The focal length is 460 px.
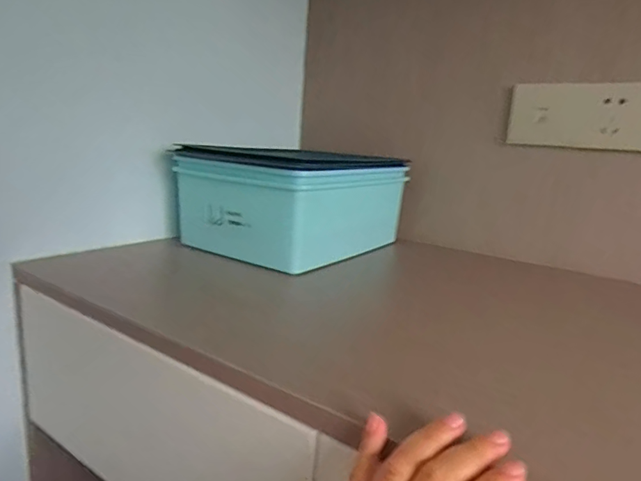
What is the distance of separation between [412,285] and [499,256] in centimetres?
16.1

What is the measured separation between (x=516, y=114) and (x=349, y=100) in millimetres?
296

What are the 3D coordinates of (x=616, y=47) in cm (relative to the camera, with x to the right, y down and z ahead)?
(38.4, -25.1, 60.1)

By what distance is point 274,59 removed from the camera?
2.701ft

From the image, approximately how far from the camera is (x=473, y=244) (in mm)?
810

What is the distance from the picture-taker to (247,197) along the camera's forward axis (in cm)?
56.6

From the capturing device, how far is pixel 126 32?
439 mm

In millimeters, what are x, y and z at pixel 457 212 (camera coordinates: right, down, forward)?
(238, -49, 802)

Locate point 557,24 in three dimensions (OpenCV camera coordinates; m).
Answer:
(0.328, -0.299, 0.641)

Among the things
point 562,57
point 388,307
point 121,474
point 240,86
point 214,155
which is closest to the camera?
point 121,474

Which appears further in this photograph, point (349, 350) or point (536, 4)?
point (349, 350)

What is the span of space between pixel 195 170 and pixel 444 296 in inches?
19.59

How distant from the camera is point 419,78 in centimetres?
75.7

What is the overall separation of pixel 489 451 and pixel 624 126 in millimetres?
542

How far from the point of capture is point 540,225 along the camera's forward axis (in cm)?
74.5

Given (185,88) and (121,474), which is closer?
(121,474)

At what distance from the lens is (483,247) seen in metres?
0.804

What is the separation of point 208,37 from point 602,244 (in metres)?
0.646

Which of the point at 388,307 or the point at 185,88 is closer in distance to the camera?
the point at 185,88

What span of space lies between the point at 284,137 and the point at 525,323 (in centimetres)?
57.6

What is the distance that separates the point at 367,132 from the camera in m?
0.826

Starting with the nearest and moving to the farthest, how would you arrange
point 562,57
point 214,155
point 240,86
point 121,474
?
point 121,474 → point 214,155 → point 562,57 → point 240,86

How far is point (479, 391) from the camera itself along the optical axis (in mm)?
830
